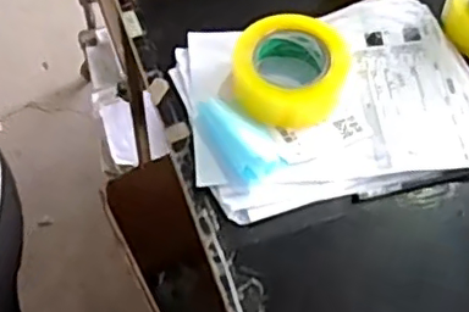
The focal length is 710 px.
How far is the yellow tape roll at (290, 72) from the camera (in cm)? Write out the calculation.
Endpoints: (230, 72), (349, 72)
Physical size ≈ 13.4 cm
Apparent size = 349 − 230 = 119 px
Depth = focal length × physical size ÷ apparent size = 710 × 13.4 ÷ 119 = 79.9 cm
